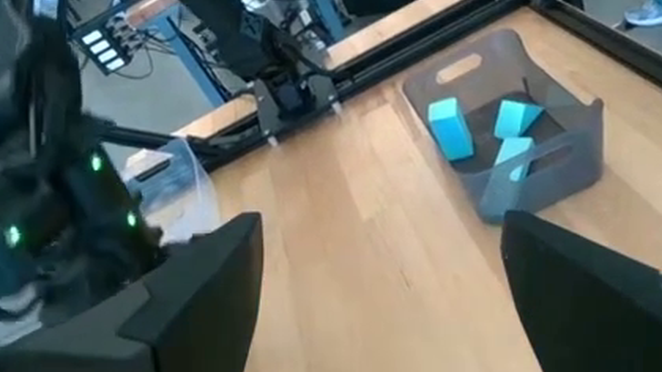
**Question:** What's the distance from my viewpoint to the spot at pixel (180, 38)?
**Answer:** 1.885 m

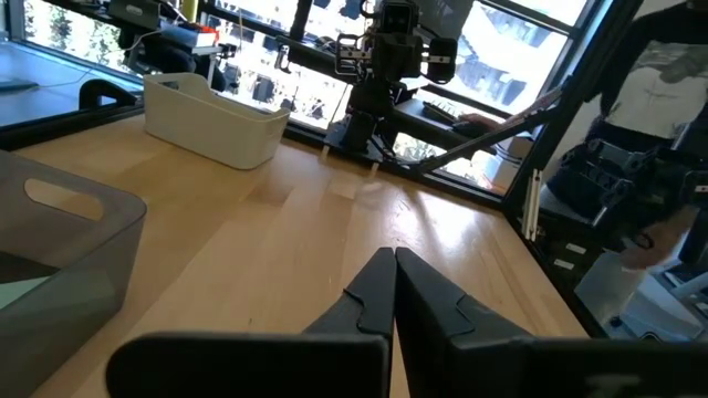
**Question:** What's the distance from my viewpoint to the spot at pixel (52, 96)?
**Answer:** 2.651 m

